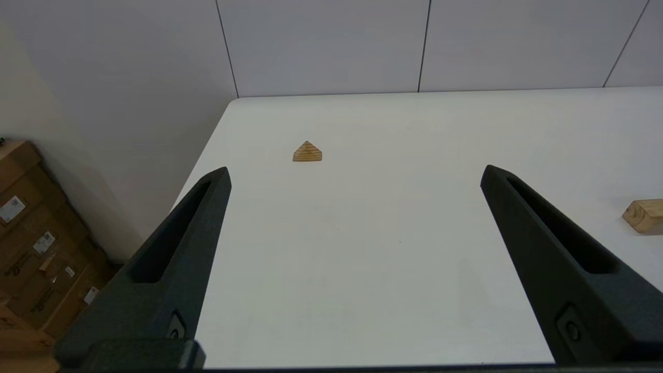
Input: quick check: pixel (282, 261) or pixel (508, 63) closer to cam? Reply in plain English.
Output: The nearer one is pixel (282, 261).
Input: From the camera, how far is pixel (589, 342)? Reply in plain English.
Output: That's 7.0 centimeters.
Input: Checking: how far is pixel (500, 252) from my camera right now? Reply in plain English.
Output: Approximately 39.8 centimeters.
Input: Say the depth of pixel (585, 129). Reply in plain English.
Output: The depth is 60.2 centimeters.
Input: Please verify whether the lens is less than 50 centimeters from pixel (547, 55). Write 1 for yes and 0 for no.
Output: 0
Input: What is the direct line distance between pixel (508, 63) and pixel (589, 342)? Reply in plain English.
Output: It's about 75.2 centimeters.
